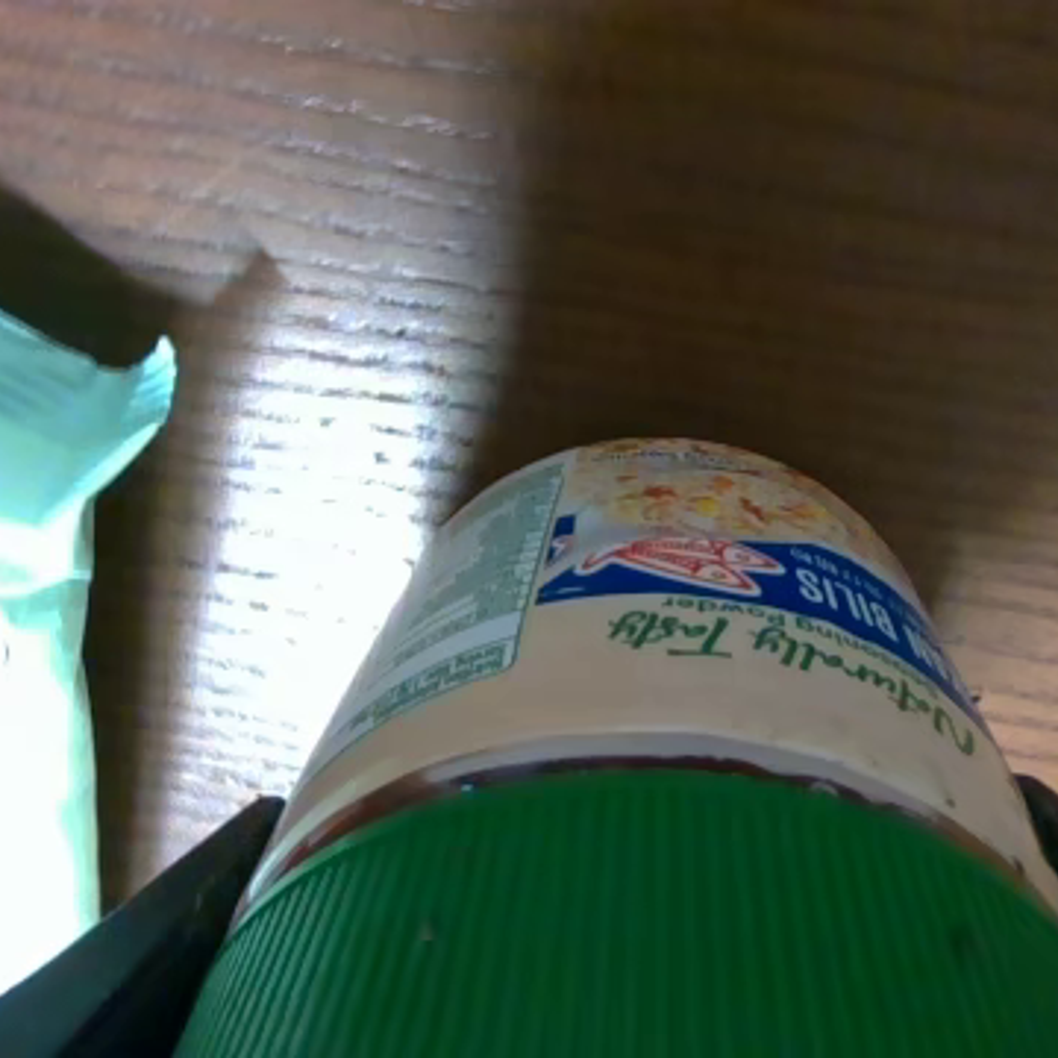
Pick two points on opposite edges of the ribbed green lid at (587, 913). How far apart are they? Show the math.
Real size ~ 5.1 cm
Endpoints: (257, 913), (1041, 913)
Size in the image = 1041 - 257 = 784 px
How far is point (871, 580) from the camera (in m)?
0.09
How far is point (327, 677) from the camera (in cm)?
12.6
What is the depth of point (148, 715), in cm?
13.0
